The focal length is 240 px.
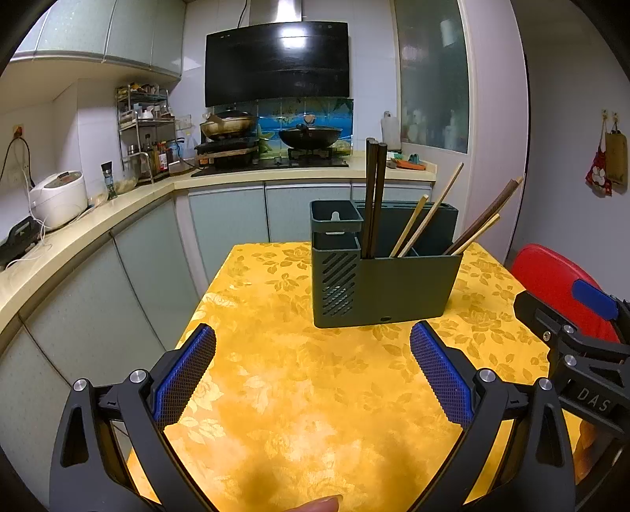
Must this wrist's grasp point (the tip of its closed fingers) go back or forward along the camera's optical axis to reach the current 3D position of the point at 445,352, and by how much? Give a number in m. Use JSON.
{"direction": "back", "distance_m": 0.050}

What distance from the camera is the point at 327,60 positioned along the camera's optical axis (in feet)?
3.35

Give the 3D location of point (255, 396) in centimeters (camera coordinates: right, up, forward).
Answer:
(-6.6, -15.8, 23.9)

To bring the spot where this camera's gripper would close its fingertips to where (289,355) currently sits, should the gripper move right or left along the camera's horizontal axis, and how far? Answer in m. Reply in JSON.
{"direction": "left", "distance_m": 0.031}

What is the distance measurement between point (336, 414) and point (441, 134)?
1101mm

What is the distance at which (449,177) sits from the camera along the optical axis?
834 millimetres

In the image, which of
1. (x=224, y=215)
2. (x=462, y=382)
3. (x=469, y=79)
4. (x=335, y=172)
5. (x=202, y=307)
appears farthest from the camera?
(x=224, y=215)

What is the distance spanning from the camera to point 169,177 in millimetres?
1115

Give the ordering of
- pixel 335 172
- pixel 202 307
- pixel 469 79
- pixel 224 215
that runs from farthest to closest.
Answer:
1. pixel 224 215
2. pixel 335 172
3. pixel 469 79
4. pixel 202 307

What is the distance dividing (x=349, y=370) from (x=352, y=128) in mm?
1444

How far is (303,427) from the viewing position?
20.7 centimetres

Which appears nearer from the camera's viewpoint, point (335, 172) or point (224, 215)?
point (335, 172)

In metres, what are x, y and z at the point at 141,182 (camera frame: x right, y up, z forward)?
(-0.914, 0.404, 1.003)

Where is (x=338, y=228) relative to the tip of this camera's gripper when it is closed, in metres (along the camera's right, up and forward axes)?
(0.028, 0.067, 0.131)

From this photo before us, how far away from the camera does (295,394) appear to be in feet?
0.80

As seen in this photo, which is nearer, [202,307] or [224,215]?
[202,307]

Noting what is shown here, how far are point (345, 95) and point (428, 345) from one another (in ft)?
4.67

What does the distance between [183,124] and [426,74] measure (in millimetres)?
1480

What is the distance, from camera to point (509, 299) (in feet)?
1.18

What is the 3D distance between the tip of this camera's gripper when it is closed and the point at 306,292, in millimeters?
285

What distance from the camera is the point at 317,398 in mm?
239

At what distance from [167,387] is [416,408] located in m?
0.26

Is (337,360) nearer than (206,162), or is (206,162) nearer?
(337,360)

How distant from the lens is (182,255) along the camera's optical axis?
1.08 metres

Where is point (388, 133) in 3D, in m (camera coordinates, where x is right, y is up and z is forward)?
(0.453, 0.750, 1.267)

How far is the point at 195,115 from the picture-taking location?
1238 millimetres

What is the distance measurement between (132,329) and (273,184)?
2.612ft
